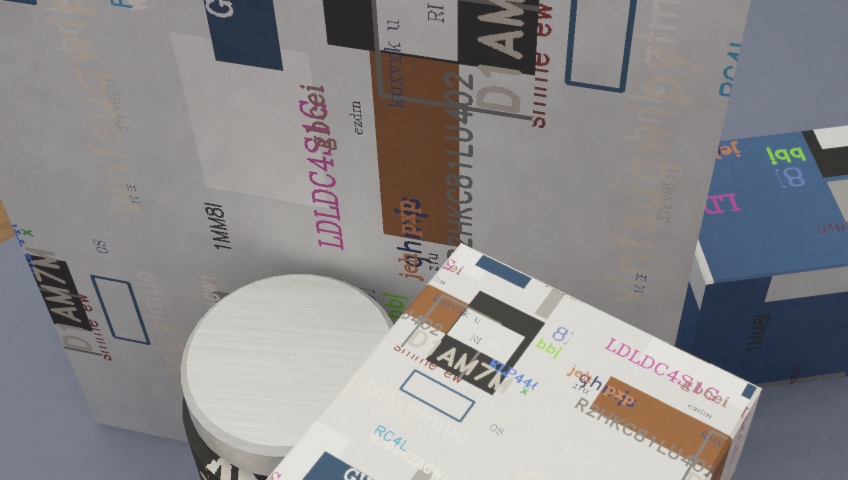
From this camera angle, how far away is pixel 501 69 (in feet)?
0.961

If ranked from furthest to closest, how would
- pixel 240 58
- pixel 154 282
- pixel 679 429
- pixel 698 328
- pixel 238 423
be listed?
pixel 698 328, pixel 154 282, pixel 238 423, pixel 240 58, pixel 679 429

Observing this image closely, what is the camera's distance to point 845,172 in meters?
0.459

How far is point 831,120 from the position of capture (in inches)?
22.79

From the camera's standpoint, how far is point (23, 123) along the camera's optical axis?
1.158 feet

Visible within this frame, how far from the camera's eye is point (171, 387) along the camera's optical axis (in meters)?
0.447

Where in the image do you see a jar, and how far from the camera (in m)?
[271,368], 0.344 m

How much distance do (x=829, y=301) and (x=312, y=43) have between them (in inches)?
9.24

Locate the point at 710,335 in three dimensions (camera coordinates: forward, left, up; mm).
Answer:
(452, -103, -34)

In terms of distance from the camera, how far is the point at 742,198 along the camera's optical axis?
0.452 m

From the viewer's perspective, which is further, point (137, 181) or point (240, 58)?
point (137, 181)

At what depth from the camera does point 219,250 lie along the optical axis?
1.234 ft

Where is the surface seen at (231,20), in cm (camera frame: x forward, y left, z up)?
(30.3, 4.6, 5.3)

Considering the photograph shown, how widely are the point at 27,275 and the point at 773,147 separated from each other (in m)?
0.309

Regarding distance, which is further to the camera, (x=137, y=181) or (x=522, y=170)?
(x=137, y=181)

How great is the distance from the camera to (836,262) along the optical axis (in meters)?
0.432

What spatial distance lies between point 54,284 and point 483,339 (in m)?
0.210

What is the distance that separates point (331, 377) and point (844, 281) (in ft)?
0.652
